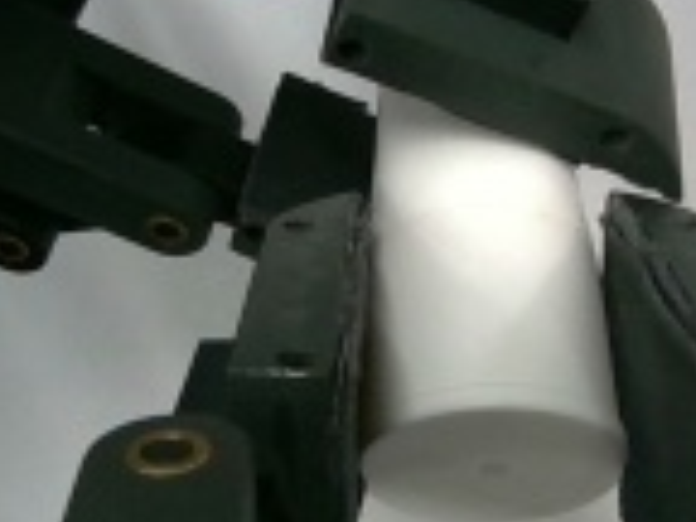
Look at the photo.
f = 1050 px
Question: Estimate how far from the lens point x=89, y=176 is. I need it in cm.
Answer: Maybe 12.0 centimetres.

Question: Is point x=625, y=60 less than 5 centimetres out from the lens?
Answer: No

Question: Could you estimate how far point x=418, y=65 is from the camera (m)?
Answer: Approximately 0.099 metres.

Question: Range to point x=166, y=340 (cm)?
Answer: It's 20.4 centimetres away.

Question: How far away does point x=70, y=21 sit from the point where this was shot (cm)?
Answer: The camera is 12.8 centimetres from point x=70, y=21.

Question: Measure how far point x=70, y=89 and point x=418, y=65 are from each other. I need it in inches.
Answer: I'd say 1.8 inches.

